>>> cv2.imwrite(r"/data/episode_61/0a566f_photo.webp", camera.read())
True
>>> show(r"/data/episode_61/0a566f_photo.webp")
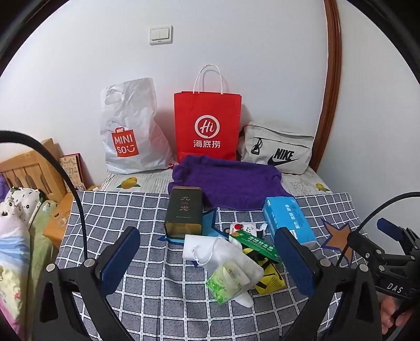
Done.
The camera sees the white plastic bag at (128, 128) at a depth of 434 mm.
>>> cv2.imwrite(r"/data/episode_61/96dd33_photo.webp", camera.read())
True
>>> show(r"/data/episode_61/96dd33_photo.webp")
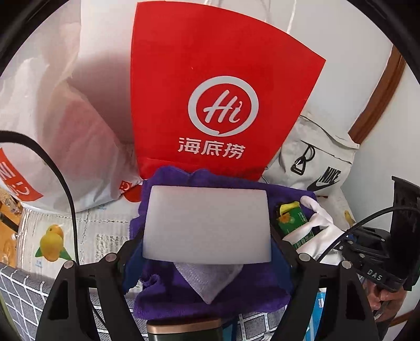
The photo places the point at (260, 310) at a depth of 164 mm.
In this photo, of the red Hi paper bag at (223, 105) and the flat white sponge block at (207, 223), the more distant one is the red Hi paper bag.
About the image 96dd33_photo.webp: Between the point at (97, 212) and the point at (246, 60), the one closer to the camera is the point at (246, 60).
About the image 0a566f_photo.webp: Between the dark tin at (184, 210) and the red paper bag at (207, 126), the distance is 322 mm.
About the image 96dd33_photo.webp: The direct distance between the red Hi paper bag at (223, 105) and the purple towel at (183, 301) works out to 238 mm.
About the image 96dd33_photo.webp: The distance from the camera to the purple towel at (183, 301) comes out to 152 mm.
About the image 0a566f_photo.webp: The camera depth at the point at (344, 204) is 438 mm.
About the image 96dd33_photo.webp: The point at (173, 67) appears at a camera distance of 133 mm.
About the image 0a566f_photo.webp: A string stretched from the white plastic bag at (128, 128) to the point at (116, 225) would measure 285 mm.
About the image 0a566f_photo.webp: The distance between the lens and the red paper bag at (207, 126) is 536 mm.
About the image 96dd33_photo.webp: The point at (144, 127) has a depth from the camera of 192 mm.
